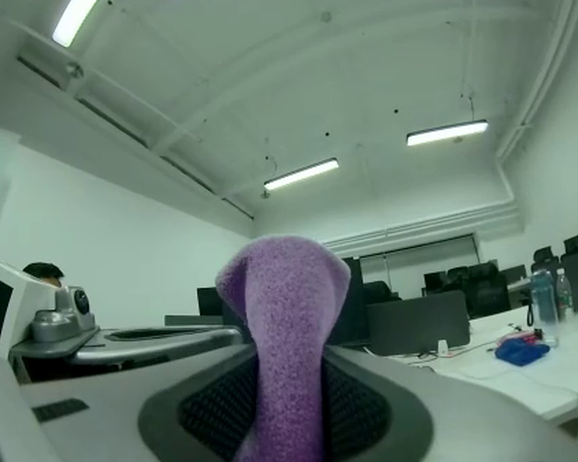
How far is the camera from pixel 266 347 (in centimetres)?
8.8

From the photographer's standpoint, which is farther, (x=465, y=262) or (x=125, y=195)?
(x=465, y=262)

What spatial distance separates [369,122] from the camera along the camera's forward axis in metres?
2.824

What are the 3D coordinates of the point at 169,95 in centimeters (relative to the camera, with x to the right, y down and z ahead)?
(-154.7, -179.4, 222.7)

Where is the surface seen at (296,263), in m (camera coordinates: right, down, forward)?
(0.004, 0.017, 0.108)

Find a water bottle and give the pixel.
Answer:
(547, 295)

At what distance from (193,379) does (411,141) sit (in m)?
3.087

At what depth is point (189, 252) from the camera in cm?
307.6

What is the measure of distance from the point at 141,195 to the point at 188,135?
3.749 feet

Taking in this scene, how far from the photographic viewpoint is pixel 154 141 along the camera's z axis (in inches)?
109.23

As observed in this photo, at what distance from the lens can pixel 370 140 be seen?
3067 mm

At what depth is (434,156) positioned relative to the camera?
10.575 ft

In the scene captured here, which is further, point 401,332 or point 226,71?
point 226,71

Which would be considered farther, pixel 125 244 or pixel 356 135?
pixel 356 135

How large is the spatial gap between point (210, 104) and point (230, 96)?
0.286m

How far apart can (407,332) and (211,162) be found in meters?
3.712

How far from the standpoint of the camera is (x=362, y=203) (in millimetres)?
3818

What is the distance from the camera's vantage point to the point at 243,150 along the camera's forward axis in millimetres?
3289

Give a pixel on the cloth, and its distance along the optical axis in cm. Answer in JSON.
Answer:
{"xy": [280, 333], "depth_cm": 8.9}
